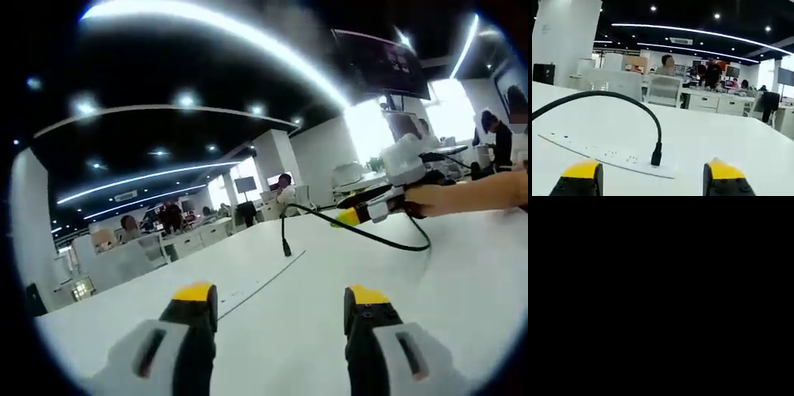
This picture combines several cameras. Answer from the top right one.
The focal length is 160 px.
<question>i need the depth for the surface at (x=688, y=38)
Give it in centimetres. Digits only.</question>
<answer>488.3</answer>
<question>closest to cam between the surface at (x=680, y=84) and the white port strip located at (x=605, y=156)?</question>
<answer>white port strip located at (x=605, y=156)</answer>
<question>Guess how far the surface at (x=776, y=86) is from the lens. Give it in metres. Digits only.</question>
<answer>4.991</answer>
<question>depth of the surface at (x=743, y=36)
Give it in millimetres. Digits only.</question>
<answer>4610</answer>
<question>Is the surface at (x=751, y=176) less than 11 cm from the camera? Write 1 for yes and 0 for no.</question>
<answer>0</answer>
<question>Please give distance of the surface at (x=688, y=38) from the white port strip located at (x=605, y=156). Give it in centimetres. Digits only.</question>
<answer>512.5</answer>
